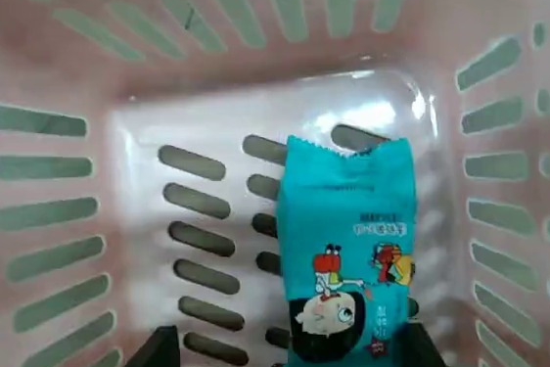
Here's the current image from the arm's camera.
**Which direction along each gripper axis, and how far, to get the fingertips on the teal packet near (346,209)?
Options: 2.1 cm right; 5.0 cm down; 0.8 cm back | 2.1 cm left; 5.0 cm up; 0.8 cm back | 2.1 cm right; 5.0 cm up; 0.8 cm back | 2.1 cm left; 5.0 cm down; 0.8 cm back**
2.1 cm right; 5.0 cm up; 0.8 cm back

